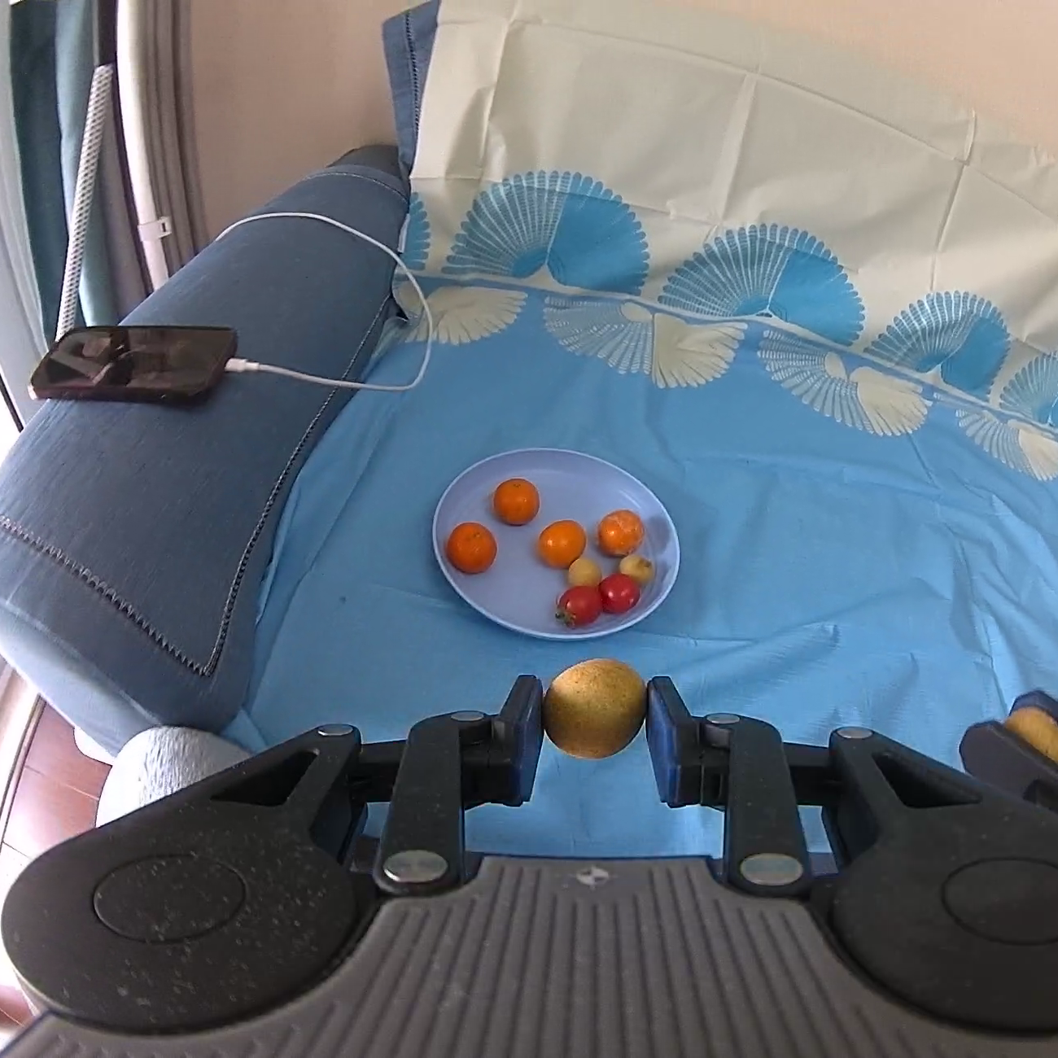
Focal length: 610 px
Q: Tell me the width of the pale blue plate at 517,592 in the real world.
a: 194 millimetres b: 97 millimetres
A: a: 194 millimetres
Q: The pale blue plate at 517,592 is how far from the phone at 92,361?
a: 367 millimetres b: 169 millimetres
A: a: 367 millimetres
